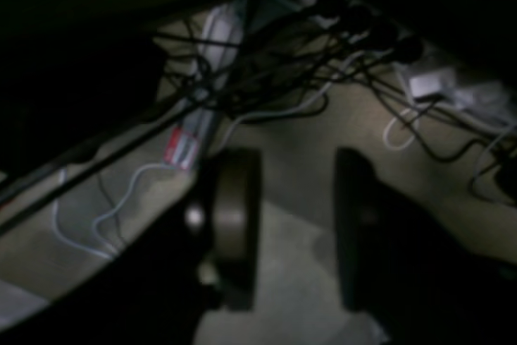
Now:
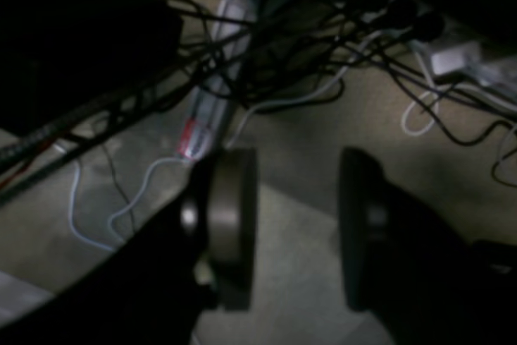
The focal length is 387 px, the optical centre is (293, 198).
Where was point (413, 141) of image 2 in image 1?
[394, 155]
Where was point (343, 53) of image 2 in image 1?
[326, 70]
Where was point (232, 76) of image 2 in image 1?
[218, 87]
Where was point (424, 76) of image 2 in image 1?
[405, 94]
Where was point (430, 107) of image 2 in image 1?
[410, 123]
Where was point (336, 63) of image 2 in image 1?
[320, 78]
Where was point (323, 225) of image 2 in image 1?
[306, 233]
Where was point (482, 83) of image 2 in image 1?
[458, 106]
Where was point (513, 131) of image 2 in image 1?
[489, 149]
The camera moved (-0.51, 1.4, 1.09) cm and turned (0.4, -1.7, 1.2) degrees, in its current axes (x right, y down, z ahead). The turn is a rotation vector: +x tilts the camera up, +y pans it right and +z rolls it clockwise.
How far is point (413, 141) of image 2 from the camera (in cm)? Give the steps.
In image 1: (394, 155)
Lens distortion: small
With the camera's turn undone = (394, 155) rotated by (-0.4, 1.7, -1.2) degrees = (405, 155)
Parallax in y = 155 − 141 = 14 px
Pixels from centre = 155 − 198 = -43 px
Depth = (focal length × move down − pixels from centre × move ahead) ÷ parallax = (387 × 1.4 − (-43) × 1.09) ÷ 14 = (541.8 − (-46.87)) ÷ 14 = 588.67 ÷ 14 = 42.0 cm
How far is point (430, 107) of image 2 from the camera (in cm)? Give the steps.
In image 1: (410, 123)
Lens distortion: small
With the camera's turn undone = (410, 123) rotated by (-0.4, 1.7, -1.2) degrees = (421, 123)
Parallax in y = 123 − 107 = 16 px
Pixels from centre = 123 − 198 = -75 px
Depth = (focal length × move down − pixels from centre × move ahead) ÷ parallax = (387 × 1.4 − (-75) × 1.09) ÷ 16 = (541.8 − (-81.75)) ÷ 16 = 623.55 ÷ 16 = 39.0 cm
